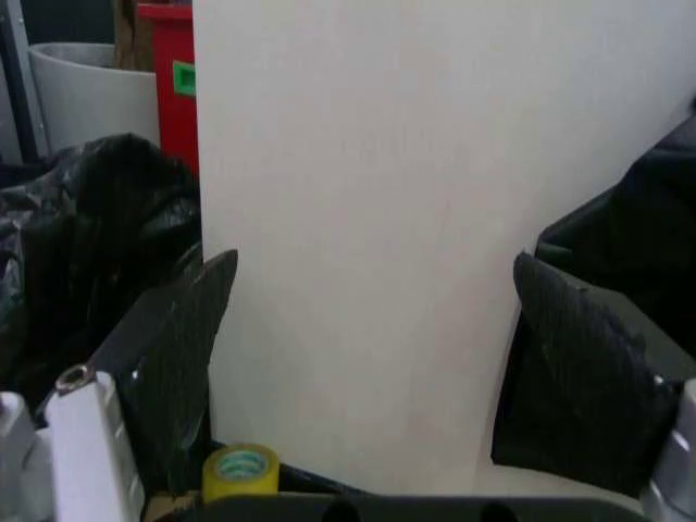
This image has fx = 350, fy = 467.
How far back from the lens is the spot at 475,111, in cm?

40.8 centimetres or so.

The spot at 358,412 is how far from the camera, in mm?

The spot at 358,412 sits about 570 millimetres away.

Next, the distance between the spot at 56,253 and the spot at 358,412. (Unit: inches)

The distance is about 17.0 inches.

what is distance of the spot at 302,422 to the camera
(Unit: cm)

Maybe 60.1 centimetres.

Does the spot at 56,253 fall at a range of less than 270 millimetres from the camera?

no

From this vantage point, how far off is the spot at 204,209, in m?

The depth is 0.521 metres.

